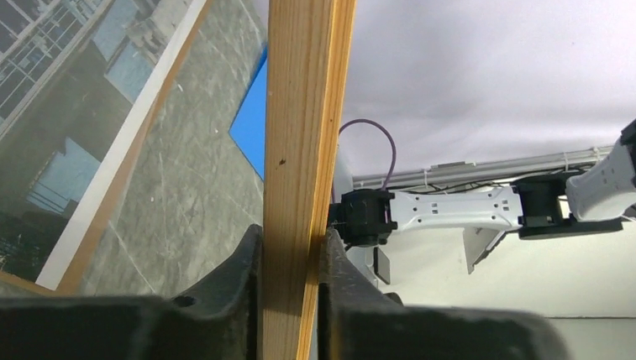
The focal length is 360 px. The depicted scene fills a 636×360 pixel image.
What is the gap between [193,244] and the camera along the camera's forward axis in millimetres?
368

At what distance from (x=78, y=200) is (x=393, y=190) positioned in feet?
2.534

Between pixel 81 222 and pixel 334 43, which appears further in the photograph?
pixel 81 222

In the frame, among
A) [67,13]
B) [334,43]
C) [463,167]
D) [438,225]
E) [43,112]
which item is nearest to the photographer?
[334,43]

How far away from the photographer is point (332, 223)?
581mm

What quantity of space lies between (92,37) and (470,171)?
2.666ft

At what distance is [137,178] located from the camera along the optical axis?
0.314 meters

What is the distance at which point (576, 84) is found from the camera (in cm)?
69.0

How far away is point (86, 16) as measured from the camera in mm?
284

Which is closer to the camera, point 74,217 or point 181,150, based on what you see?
point 74,217

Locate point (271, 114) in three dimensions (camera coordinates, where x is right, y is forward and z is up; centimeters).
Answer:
(-1.2, 9.6, 1.7)

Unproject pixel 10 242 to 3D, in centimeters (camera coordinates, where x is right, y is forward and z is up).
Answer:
(-18.5, 21.2, -3.7)

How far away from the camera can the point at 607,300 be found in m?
1.219

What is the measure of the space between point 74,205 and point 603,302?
1570 millimetres

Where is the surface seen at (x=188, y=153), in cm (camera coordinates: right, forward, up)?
(-13.7, 38.1, 2.8)

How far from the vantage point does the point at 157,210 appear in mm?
330

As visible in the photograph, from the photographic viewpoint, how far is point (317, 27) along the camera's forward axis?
8.4 centimetres

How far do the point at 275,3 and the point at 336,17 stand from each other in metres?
0.014

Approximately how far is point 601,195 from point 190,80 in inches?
19.68

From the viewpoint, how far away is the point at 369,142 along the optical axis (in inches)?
34.21

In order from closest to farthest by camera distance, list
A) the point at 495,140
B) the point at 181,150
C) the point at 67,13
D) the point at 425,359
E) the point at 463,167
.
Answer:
1. the point at 425,359
2. the point at 67,13
3. the point at 181,150
4. the point at 495,140
5. the point at 463,167

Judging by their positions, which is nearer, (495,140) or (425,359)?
(425,359)

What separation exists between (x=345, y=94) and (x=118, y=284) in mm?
594
